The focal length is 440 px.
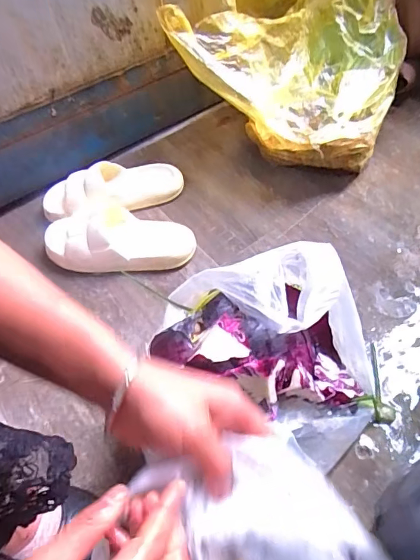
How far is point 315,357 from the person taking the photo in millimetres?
548

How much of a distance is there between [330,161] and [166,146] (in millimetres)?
336

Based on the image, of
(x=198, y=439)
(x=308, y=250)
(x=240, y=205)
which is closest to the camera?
(x=198, y=439)

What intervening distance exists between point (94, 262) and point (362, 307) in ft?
1.395

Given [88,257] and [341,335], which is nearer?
[341,335]

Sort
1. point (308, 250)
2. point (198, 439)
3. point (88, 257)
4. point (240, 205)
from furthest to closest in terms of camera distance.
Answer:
point (240, 205) → point (88, 257) → point (308, 250) → point (198, 439)

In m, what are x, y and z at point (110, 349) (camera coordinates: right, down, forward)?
(-0.065, 0.046, 0.298)

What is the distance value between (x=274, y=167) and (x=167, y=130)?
0.807 ft

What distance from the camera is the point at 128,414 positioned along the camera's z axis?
28.6 cm

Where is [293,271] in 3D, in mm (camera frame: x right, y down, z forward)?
(116, -11, 594)

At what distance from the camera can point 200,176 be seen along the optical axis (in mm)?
847

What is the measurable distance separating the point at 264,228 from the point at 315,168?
0.158m

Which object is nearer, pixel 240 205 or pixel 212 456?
pixel 212 456

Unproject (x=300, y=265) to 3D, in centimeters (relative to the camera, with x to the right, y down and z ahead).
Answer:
(12.5, -1.9, 59.0)

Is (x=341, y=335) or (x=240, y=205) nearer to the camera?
(x=341, y=335)

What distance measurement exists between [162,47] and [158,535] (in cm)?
78.8

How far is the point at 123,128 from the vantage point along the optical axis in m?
0.847

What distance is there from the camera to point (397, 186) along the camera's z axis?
2.537 ft

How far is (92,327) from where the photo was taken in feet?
0.993

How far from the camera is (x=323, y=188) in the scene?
30.81 inches

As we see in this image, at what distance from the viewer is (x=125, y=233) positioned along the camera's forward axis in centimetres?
74.6

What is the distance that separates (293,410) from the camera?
1.607 ft

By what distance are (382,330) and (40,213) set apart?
0.638m
